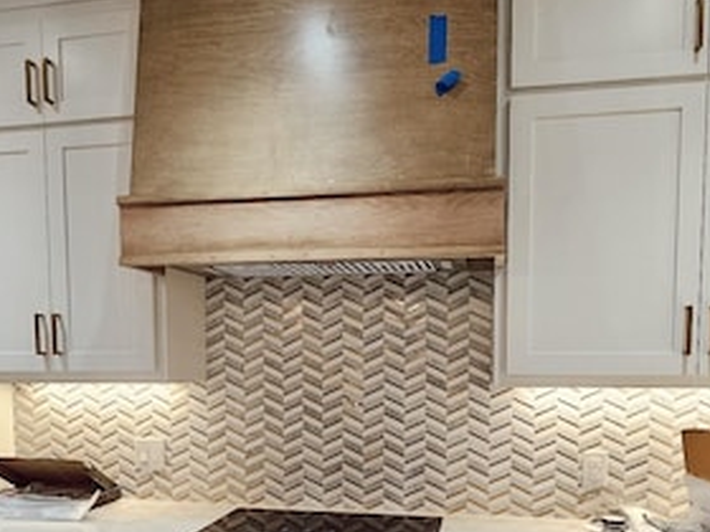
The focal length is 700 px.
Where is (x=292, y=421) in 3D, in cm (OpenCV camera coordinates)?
(-22, 55, 236)

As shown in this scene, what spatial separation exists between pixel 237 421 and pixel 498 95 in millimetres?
1324

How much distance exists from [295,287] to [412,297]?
1.31ft

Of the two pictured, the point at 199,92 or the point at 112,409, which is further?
the point at 112,409

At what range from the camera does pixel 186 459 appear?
241 centimetres

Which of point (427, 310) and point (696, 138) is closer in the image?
point (696, 138)

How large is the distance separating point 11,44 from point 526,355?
187 centimetres

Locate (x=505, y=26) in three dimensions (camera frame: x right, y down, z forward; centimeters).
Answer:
(41, -64, 212)

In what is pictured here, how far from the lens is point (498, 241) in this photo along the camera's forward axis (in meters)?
1.84

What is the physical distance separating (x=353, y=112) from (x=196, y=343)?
0.95 m

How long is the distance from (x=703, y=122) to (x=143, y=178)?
1519mm

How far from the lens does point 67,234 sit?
7.45ft

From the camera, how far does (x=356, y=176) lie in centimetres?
193

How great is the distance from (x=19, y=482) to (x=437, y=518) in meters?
1.41

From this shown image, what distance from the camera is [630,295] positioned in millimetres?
1959

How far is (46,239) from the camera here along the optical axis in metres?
2.28

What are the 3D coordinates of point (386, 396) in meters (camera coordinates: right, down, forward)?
(0.10, 0.45, 2.31)

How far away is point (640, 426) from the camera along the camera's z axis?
7.02 ft

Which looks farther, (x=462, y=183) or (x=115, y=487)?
(x=115, y=487)

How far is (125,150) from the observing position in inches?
88.6

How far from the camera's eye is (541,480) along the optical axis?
2186 millimetres
